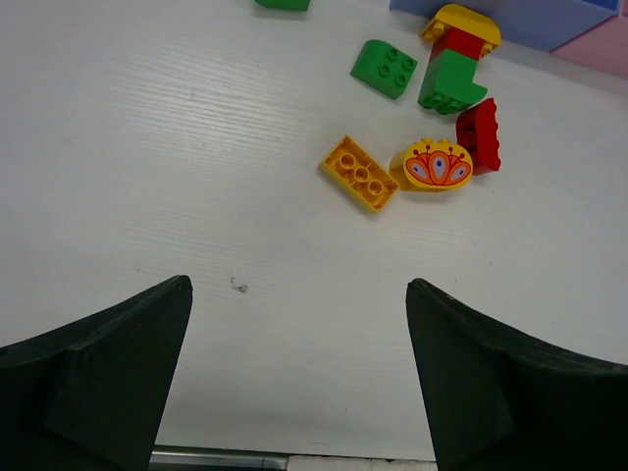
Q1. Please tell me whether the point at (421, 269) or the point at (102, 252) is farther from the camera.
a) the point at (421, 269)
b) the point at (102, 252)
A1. a

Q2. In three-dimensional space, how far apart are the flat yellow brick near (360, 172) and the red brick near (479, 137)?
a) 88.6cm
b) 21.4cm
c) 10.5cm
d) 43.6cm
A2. c

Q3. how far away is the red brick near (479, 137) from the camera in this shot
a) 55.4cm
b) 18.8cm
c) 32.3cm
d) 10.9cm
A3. c

